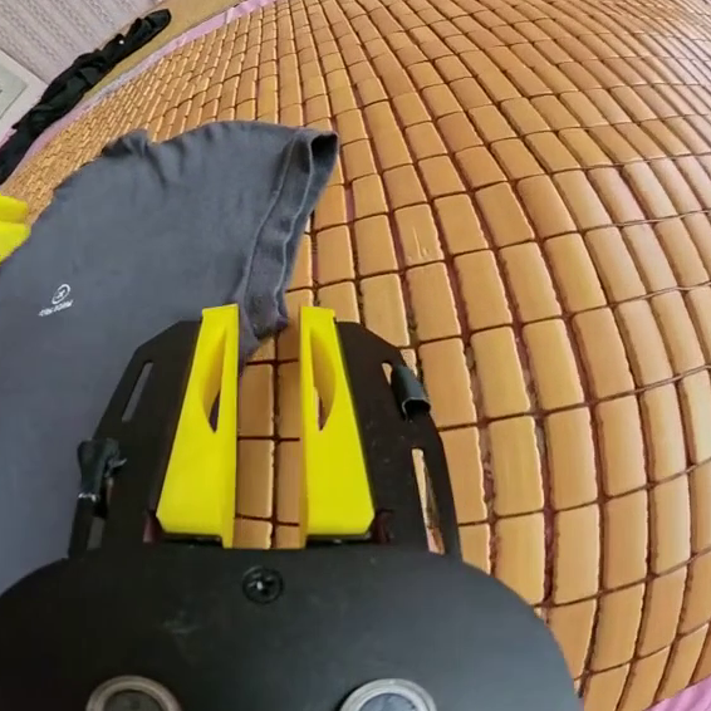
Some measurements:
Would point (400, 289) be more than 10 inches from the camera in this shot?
No.

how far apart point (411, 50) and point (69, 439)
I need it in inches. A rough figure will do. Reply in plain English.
The vector from point (411, 50) to point (69, 439) has a length of 16 inches.

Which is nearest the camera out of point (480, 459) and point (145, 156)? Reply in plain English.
Between point (145, 156) and point (480, 459), the nearer to the camera turns out to be point (480, 459).

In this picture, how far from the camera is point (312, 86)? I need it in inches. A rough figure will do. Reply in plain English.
The depth of point (312, 86) is 10 inches.

